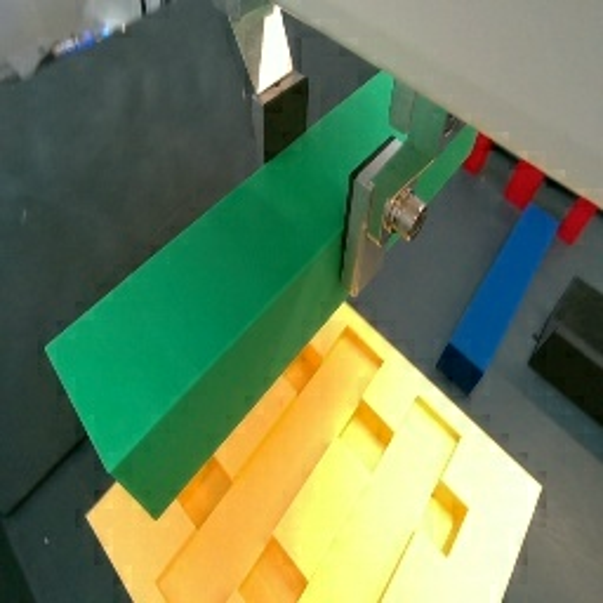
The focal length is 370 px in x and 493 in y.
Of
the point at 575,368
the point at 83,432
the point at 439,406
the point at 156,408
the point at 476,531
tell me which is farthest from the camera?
the point at 575,368

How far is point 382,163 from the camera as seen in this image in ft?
0.347

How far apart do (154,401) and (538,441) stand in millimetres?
367

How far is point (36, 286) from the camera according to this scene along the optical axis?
0.965 feet

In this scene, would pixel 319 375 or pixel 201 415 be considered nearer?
pixel 201 415

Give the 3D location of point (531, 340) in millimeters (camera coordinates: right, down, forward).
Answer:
(251, 29, 388)

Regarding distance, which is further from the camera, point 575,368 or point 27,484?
point 575,368

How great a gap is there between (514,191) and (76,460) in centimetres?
54.3

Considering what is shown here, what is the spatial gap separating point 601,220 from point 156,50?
55.4cm

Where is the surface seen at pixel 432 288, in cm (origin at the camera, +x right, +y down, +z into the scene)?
(15.5, -1.3, 41.4)

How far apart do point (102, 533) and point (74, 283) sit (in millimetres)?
155

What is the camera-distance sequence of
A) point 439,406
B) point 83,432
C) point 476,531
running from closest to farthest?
point 476,531 → point 439,406 → point 83,432

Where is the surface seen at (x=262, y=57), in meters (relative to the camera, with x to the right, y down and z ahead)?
(-0.010, -0.061, 0.121)

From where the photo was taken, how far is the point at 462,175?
1.657ft

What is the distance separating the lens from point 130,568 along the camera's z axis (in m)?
0.233

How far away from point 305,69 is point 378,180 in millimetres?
391

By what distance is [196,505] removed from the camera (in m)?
0.275

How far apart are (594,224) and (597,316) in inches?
5.90

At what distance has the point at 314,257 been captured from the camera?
11.6cm

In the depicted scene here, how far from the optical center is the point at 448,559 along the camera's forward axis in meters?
0.243

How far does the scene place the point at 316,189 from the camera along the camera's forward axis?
130 mm

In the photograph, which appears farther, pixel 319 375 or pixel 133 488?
pixel 319 375

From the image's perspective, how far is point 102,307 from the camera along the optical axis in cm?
10.4
